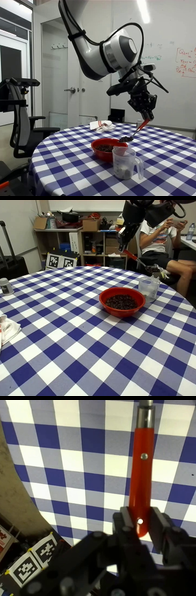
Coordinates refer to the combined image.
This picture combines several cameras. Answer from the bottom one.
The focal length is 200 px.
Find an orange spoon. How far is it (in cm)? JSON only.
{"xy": [142, 470], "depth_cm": 15.4}
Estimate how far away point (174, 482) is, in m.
0.354
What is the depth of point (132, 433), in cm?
31.4
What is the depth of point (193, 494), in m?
0.362
